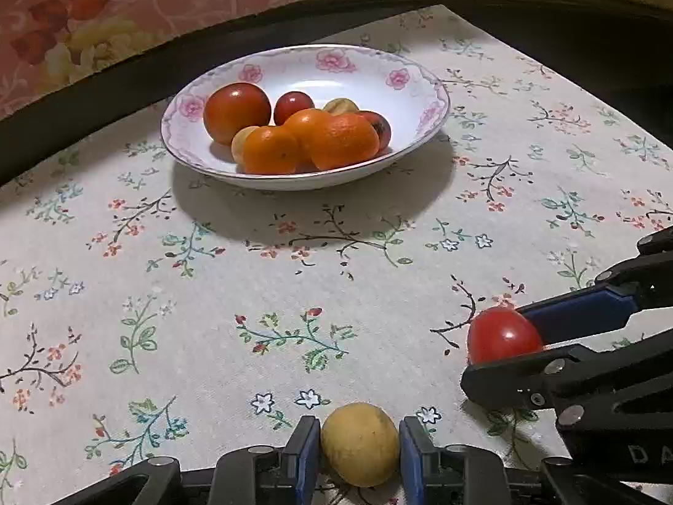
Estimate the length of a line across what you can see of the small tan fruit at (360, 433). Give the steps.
Real span ~ 2.8 cm
Opposite edges: (360, 402), (360, 486)
Apparent span = 486 - 402 = 84 px
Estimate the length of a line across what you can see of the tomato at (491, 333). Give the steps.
Real span ~ 2.7 cm
Opposite edges: (467, 339), (533, 325)
Apparent span = sqrt((533 - 467)**2 + (339 - 325)**2) = 67 px
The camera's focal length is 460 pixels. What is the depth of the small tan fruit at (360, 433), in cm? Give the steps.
Depth = focal length * real span / apparent span = 460 * 2.8 / 84 = 15.3 cm
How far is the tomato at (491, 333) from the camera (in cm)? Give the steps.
Depth = focal length * real span / apparent span = 460 * 2.7 / 67 = 18.5 cm
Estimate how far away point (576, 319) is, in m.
0.166
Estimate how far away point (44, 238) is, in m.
0.241
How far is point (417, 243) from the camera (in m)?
0.233
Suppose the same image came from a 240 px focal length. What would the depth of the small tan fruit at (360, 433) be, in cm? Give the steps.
Depth = focal length * real span / apparent span = 240 * 2.8 / 84 = 8.0 cm
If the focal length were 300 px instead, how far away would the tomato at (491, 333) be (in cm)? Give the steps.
Depth = focal length * real span / apparent span = 300 * 2.7 / 67 = 12.1 cm
